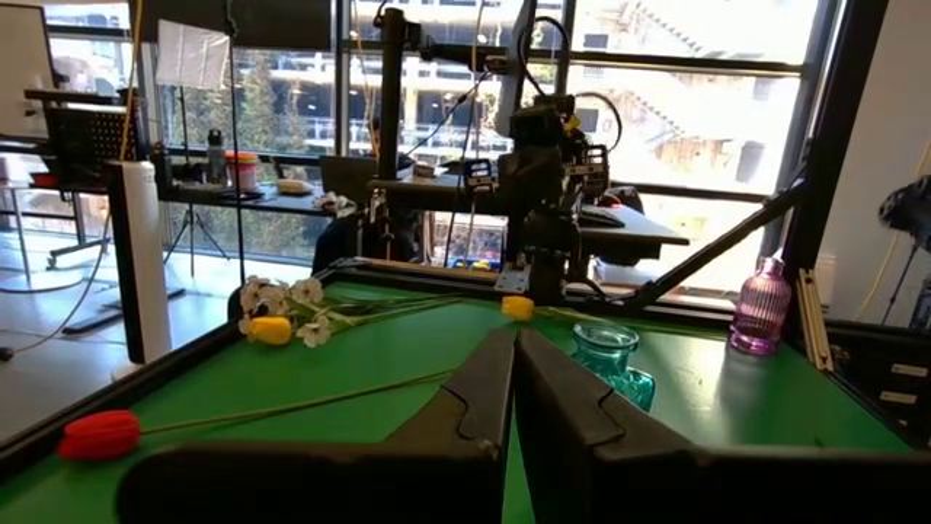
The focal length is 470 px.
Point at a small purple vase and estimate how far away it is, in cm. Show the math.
Location: (754, 326)
Endpoints: (750, 353), (774, 258)
Size in the image = sqrt((774 - 750)^2 + (353 - 258)^2) = 98 px
Physical size: about 13.9 cm
Distance = focal length * physical size / size in the image = 470 * 13.9 / 98 = 66.7 cm
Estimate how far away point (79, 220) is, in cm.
328.2
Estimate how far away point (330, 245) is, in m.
2.523
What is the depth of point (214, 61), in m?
3.066
